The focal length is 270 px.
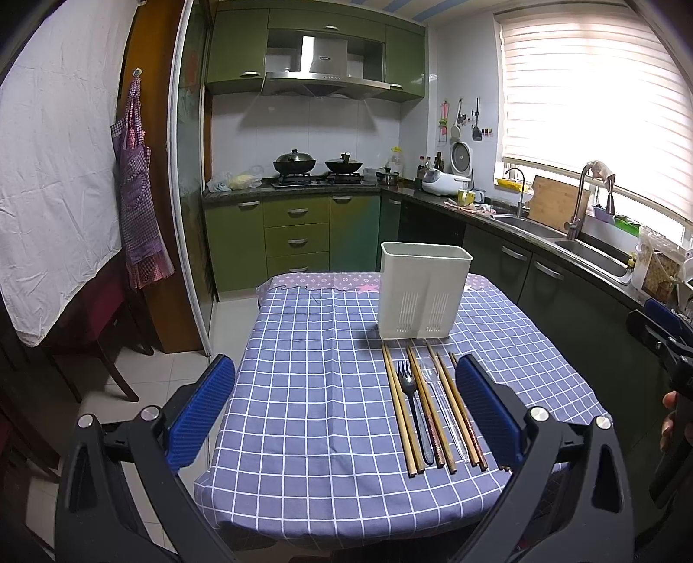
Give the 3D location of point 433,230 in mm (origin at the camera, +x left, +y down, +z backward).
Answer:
(-506, -302, -1421)

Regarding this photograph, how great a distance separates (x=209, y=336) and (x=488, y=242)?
5.410 feet

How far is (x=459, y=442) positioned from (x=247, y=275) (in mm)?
1825

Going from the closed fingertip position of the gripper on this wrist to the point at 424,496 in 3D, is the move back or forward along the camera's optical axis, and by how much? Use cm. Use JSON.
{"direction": "forward", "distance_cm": 7.5}

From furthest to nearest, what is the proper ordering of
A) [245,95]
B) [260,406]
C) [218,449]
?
[245,95] → [260,406] → [218,449]

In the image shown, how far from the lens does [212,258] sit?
5.612 feet

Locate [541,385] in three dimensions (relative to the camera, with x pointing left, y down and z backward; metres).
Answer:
(-0.332, 0.171, -0.332)

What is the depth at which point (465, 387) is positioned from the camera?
9.8 cm

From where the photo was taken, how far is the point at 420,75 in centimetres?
169.1

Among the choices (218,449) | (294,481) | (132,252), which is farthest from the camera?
(132,252)

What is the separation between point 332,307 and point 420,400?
0.906ft

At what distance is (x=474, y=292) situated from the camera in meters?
0.63

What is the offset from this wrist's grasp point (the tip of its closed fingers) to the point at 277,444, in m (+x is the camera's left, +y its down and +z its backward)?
(0.078, 0.155, -0.137)

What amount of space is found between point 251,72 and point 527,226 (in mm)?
1962

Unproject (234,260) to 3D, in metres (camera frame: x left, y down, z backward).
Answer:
(0.771, -0.162, -1.777)

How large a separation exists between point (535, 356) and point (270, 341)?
499 millimetres

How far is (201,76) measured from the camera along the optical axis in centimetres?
122.0

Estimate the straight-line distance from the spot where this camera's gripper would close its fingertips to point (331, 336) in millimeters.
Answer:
340

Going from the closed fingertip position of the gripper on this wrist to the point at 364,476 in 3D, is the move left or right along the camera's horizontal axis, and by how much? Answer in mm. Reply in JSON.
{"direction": "right", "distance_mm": 23}

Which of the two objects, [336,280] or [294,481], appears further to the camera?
[336,280]

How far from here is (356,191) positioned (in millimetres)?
1850

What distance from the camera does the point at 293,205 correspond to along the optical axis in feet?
5.72

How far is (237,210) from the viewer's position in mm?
1622

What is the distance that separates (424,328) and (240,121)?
2180 millimetres

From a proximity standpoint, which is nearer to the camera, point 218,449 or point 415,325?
point 218,449

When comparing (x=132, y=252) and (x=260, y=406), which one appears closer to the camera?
(x=260, y=406)

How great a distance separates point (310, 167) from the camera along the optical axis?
6.071 ft
